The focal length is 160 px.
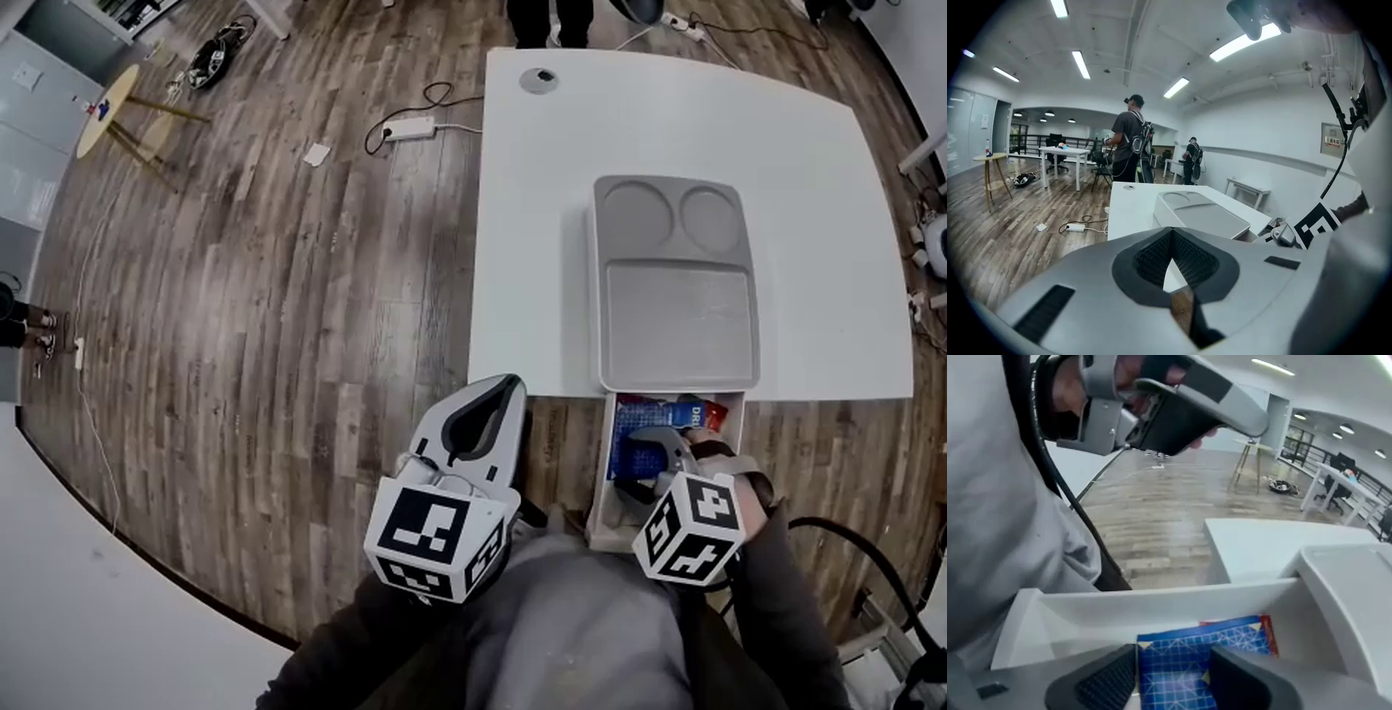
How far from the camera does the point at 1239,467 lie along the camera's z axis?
290.3cm

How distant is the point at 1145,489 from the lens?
91.76 inches

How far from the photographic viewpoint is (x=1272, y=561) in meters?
0.190

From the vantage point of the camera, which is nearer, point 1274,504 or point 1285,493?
point 1274,504

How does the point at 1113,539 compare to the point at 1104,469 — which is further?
the point at 1104,469

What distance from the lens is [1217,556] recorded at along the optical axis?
20.9 cm

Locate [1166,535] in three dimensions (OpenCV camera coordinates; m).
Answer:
(-0.034, 0.033, 1.458)

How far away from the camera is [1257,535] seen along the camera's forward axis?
23.6 centimetres

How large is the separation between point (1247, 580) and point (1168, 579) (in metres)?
0.948

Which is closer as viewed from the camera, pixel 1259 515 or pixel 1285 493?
pixel 1259 515

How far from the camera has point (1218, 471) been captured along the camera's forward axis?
3.134 metres

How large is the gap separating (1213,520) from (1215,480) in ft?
8.790

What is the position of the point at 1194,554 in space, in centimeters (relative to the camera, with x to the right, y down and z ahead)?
(20.9, 17.9, 126.3)

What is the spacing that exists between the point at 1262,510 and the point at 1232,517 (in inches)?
21.14

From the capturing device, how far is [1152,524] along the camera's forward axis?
160.3 centimetres

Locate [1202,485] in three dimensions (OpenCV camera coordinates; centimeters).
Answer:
(52.2, -75.4, 247.5)

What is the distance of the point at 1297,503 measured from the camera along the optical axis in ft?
7.240

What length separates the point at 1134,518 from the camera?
67.00 inches

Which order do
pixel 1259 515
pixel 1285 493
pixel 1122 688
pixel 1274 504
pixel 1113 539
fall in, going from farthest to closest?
1. pixel 1285 493
2. pixel 1274 504
3. pixel 1259 515
4. pixel 1113 539
5. pixel 1122 688

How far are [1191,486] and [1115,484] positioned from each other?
121.7 cm

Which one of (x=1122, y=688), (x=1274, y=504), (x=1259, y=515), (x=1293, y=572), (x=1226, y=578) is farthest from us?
(x=1274, y=504)

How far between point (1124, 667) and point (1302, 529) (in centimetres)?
36.2

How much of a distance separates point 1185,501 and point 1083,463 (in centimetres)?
173.6
